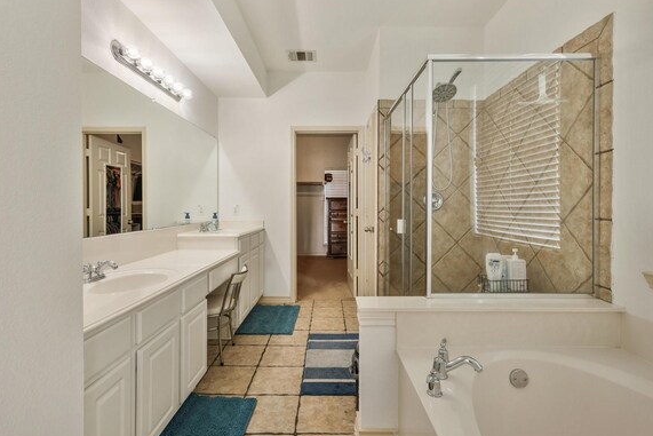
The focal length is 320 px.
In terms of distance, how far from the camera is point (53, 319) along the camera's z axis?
0.69m

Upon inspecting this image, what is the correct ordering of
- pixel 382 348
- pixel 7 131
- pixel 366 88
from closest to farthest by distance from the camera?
1. pixel 7 131
2. pixel 382 348
3. pixel 366 88

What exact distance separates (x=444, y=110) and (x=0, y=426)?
232 cm

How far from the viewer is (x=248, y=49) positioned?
2757 mm

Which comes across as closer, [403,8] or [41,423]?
[41,423]

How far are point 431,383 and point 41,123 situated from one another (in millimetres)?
1373

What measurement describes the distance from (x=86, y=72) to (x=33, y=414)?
1689mm

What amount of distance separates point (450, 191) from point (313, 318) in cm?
195

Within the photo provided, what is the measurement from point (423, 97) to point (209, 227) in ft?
8.31

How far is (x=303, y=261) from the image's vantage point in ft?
20.9

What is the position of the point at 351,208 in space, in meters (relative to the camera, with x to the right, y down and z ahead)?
(0.36, -0.14, 4.47)

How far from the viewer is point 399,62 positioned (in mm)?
2738

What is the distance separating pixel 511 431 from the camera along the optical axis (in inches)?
51.0

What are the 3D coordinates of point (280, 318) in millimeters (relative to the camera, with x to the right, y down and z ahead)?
(-464, 1016, 3225)

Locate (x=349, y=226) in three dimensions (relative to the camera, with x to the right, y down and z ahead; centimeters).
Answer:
(35, 12, 482)

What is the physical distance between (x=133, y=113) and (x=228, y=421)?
6.50ft

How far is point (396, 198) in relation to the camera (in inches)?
105

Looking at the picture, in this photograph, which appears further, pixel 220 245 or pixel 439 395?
pixel 220 245

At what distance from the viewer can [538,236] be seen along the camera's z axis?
1919mm

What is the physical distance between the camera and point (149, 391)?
1.42 meters

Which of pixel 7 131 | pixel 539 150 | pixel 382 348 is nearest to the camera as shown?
pixel 7 131

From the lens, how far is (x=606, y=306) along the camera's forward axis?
1.52 meters

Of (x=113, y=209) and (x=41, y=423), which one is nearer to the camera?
(x=41, y=423)
